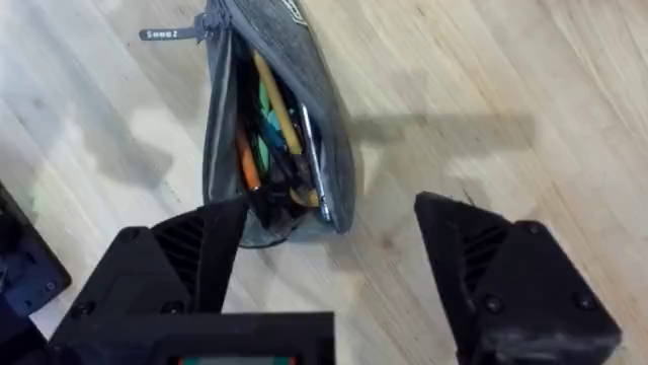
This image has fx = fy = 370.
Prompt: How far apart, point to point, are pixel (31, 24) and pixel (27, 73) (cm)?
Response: 4.7

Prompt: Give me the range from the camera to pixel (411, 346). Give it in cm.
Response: 35.4

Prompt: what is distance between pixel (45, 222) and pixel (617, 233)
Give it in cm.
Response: 54.8

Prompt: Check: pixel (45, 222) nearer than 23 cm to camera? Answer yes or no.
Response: no

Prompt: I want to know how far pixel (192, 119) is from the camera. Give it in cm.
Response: 35.3

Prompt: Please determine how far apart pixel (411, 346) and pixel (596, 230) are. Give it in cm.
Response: 19.5

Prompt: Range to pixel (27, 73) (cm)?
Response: 36.7

